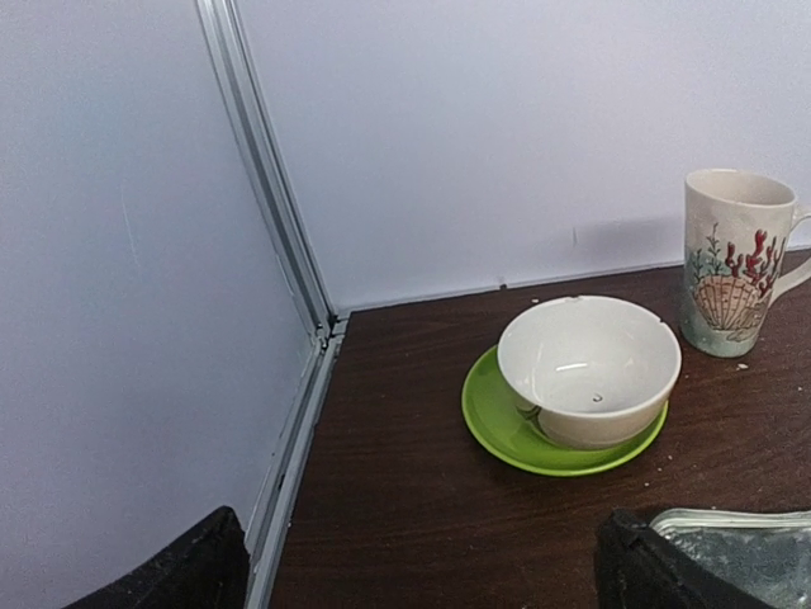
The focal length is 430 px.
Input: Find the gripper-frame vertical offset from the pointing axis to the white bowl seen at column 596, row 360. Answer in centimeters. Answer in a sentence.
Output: The gripper's vertical error to the white bowl seen at column 596, row 360, expressed in its own frame, is 6.3 centimeters down.
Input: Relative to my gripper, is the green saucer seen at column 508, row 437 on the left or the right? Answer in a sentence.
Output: Relative to my fingers, the green saucer seen at column 508, row 437 is on my right.
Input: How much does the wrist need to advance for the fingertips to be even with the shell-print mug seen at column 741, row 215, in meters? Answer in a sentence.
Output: Looking down the gripper's axis, the fingertips are behind the shell-print mug seen at column 741, row 215 by 0.174 meters.
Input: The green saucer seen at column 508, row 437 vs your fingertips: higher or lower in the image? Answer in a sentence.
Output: In the image, the green saucer seen at column 508, row 437 appears higher than the fingertips.
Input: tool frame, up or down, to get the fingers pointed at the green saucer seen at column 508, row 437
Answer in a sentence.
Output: For pointing at the green saucer seen at column 508, row 437, the required vertical shift in the gripper's frame is down.
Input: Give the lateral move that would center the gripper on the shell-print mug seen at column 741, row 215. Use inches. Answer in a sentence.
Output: To be in line with the shell-print mug seen at column 741, row 215, the fingertips should slide 8.6 inches right.
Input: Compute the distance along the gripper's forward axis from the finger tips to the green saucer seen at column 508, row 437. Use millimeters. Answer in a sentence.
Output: Along the tool axis, the green saucer seen at column 508, row 437 sits beyond the tool tip by 154 millimeters.
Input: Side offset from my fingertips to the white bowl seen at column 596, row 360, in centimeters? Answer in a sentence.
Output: The lateral offset of the white bowl seen at column 596, row 360 from the gripper fingertips is 12.9 centimeters right.
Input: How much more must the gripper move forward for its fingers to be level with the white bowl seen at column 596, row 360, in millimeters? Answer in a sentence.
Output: To be level with the white bowl seen at column 596, row 360, the gripper must still advance 191 millimeters.
